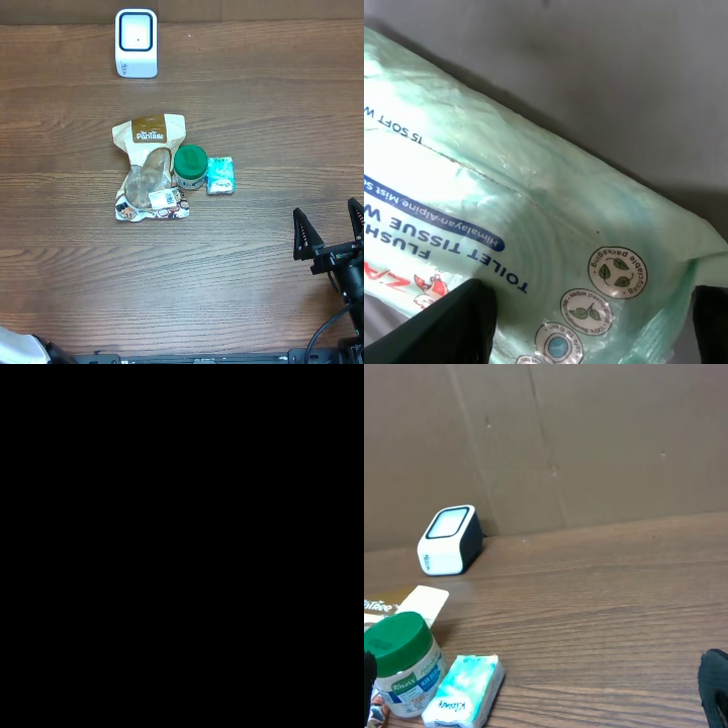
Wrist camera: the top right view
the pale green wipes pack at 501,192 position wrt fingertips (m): 0.023 to the left; 0.032 up; 0.006 forward
